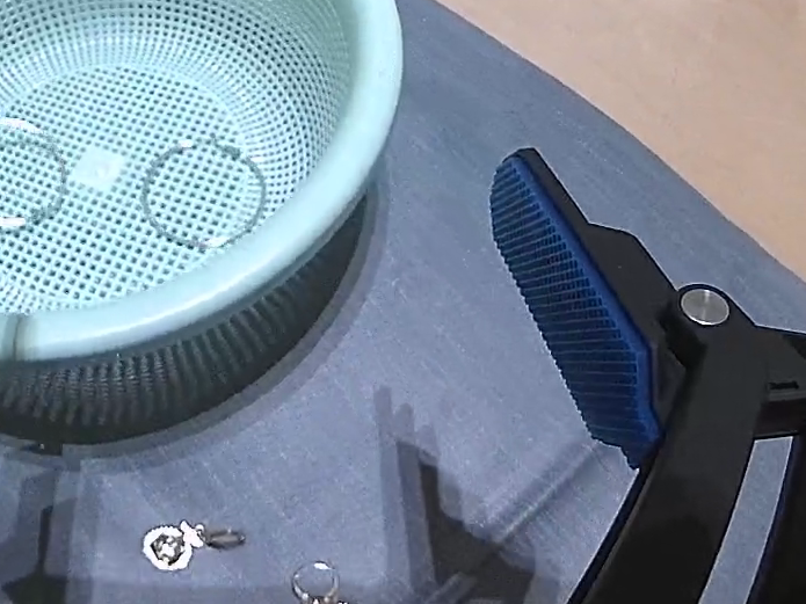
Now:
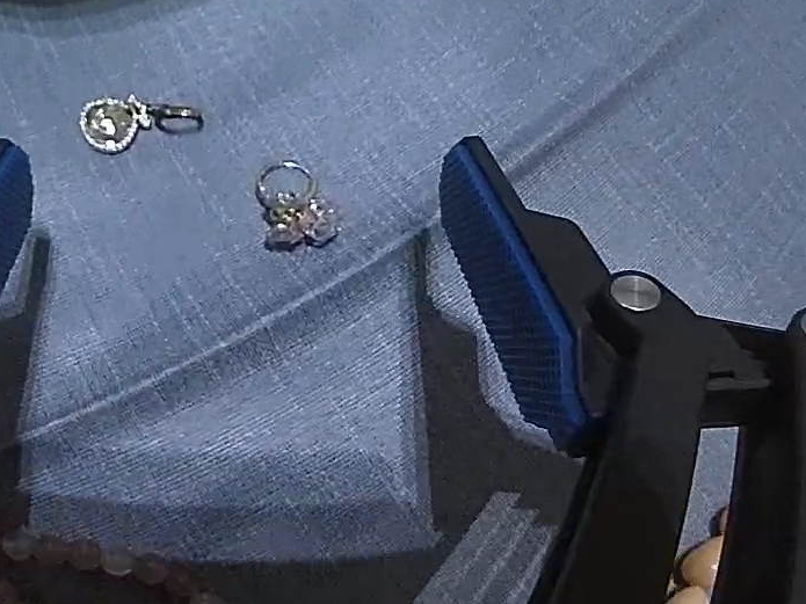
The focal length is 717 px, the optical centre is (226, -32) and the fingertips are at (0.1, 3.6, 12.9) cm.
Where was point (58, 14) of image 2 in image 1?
[108, 451]
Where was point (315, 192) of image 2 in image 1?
[339, 588]
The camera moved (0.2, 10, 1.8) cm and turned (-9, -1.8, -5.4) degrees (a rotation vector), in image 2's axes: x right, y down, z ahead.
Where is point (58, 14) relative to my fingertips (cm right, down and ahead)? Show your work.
In image 1: (108, 451)
Lens distortion: too large to triangulate
Depth ≈ 17.9 cm
Right of the camera = (x − centre x) × depth ÷ focal length = (58 − 226) × 17.9 ÷ 717 = -4.2 cm
Down from the camera = (y − centre y) × depth ÷ focal length = (14 − (-32)) × 17.9 ÷ 717 = 1.1 cm
Offset = (right, down, depth) − fingertips = (-4.2, 1.1, 17.9) − (0.1, 3.6, 12.9) = (-4.3, -2.5, 5.0) cm
Between the fingers? no
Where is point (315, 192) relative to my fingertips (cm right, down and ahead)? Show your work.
In image 1: (339, 588)
Lens distortion: too large to triangulate
Depth ≈ 14.6 cm
Right of the camera ≈ 1.9 cm
Down from the camera ≈ 4.8 cm
Offset = (right, down, depth) − fingertips = (1.9, 4.8, 14.6) − (0.1, 3.6, 12.9) = (1.8, 1.2, 1.7) cm
Between the fingers? maybe
